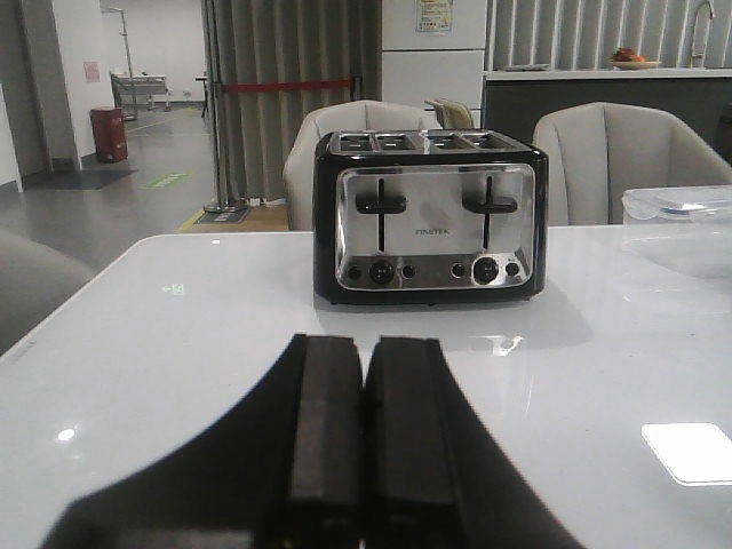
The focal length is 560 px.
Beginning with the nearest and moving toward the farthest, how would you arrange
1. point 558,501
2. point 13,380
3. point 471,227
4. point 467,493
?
1. point 467,493
2. point 558,501
3. point 13,380
4. point 471,227

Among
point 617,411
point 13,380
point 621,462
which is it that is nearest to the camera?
point 621,462

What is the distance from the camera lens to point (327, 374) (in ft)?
0.332

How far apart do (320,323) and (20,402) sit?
27.7 cm

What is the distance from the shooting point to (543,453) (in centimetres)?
40.0

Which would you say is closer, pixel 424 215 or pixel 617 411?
pixel 617 411

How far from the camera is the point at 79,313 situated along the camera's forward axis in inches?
25.02

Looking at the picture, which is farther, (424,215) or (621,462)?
(424,215)

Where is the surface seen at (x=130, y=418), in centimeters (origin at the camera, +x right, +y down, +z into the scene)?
(-18.7, 13.4, 44.7)

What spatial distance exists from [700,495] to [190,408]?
1.215 ft

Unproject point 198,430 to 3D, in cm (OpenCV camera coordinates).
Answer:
(-12.8, 13.8, 43.0)

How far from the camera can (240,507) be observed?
6.3cm

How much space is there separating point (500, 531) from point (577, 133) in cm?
144.9

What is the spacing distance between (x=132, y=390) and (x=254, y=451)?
46.0 cm

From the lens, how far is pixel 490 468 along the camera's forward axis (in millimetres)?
77

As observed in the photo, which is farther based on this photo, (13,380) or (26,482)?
(13,380)

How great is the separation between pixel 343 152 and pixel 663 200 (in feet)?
1.520

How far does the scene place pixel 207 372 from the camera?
512 millimetres

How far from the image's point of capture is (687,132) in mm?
1360

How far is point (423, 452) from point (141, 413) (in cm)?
43.2

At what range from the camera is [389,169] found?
57.9cm

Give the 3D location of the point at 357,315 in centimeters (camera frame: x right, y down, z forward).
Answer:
(-1.1, 7.3, 62.3)

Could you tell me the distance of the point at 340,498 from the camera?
7.2cm
